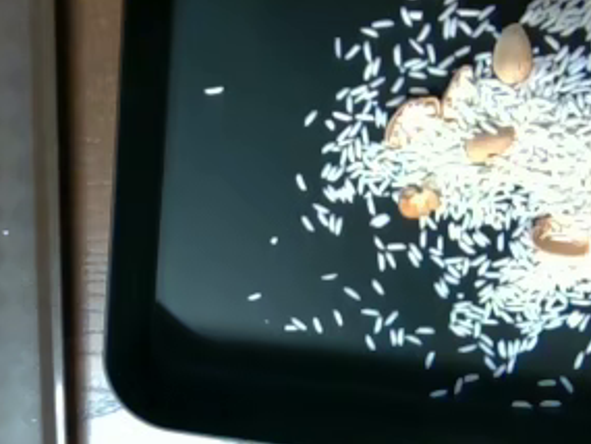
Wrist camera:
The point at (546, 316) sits 26.5 centimetres from the camera.
